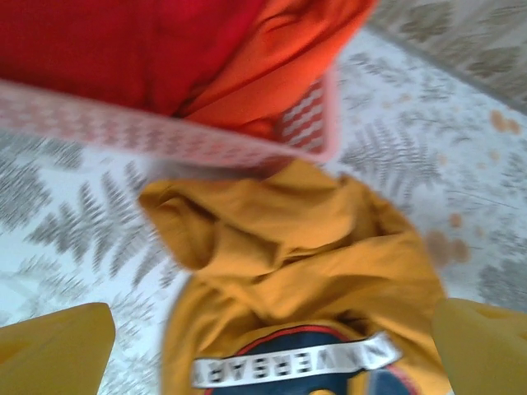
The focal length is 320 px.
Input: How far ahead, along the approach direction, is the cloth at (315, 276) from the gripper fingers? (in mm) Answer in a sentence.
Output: Along the gripper's pointing direction, the cloth at (315, 276) lies ahead of the fingertips by 126 mm.
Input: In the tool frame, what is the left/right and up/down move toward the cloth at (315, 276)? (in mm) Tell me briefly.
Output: Shift 36 mm right and 89 mm down.
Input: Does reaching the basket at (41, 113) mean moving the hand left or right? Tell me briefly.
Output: Measured against the claw, the basket at (41, 113) lies left.
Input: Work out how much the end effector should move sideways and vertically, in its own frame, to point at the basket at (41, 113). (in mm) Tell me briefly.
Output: It's 140 mm left and 34 mm up.
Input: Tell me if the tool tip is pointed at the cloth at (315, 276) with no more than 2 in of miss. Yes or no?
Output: no
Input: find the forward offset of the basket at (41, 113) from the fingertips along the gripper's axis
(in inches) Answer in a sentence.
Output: The forward offset of the basket at (41, 113) from the gripper's fingertips along the gripper's axis is 5.0 in.
